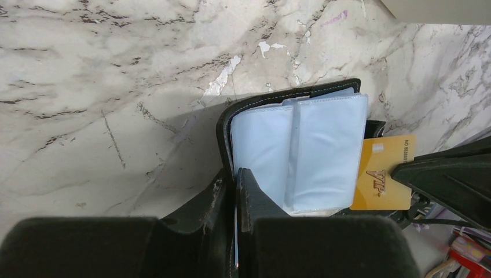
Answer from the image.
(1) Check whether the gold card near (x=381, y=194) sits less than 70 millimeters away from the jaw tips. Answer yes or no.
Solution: no
